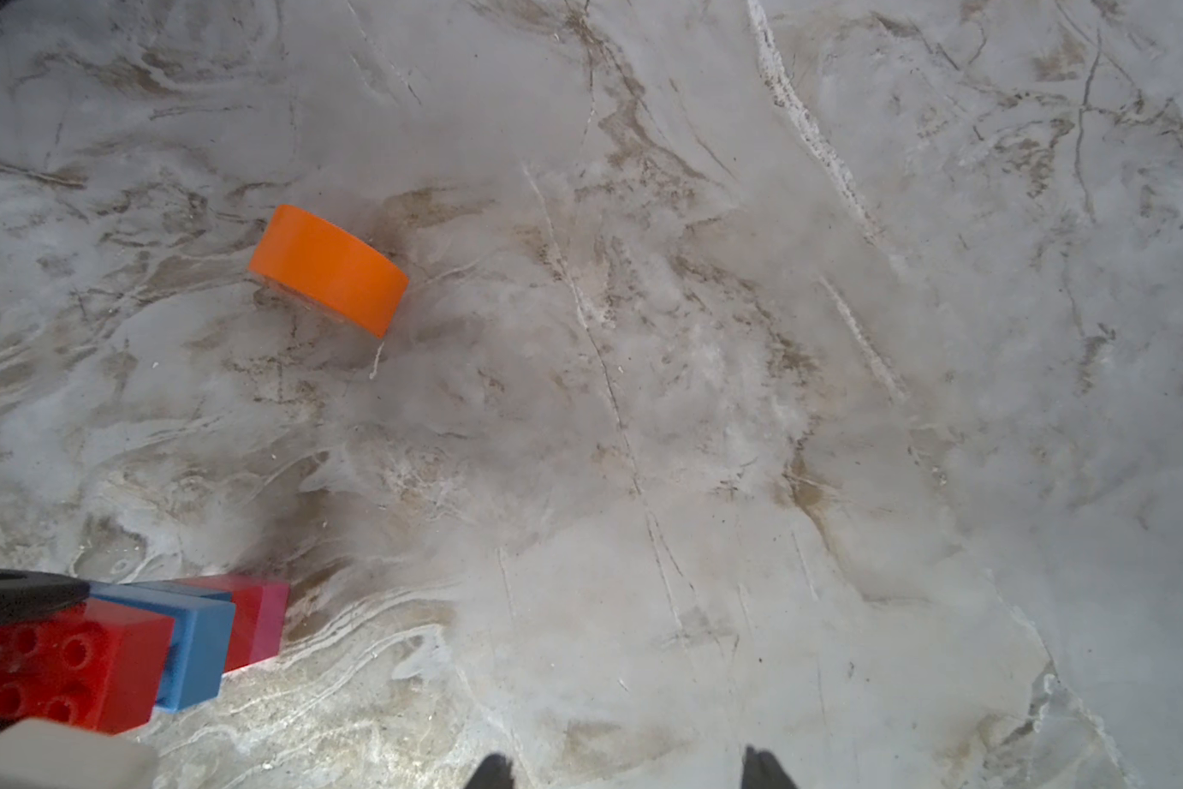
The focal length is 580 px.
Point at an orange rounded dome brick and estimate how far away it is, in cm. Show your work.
Location: (311, 253)
Edges: (315, 301), (350, 234)
Span in the image = √((350 - 315)² + (301 - 234)²) = 76 px
Physical span ≈ 3.2 cm
Depth = focal length · physical span / span in the image = 580 · 3.2 / 76 = 24.4 cm
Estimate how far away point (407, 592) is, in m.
0.270
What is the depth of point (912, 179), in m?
0.290
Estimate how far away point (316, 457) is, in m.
0.279
